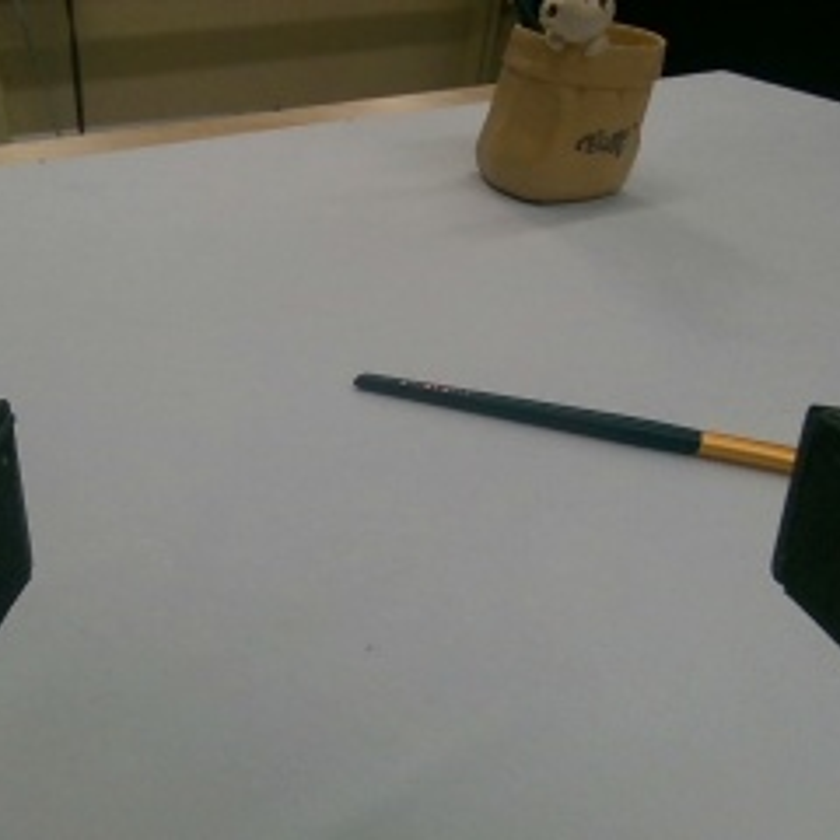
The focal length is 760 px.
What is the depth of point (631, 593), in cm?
19.4
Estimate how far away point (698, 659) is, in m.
0.18
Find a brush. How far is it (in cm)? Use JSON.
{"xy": [561, 418], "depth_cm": 24.4}
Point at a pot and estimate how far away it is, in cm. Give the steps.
Location: (568, 117)
Endpoints: (498, 81), (643, 122)
Size in the image = √((643 - 498)² + (122 - 81)²) = 151 px
Actual size ≈ 7.7 cm
Depth = focal length × actual size / size in the image = 760 × 7.7 / 151 = 38.8 cm
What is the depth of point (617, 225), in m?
0.38
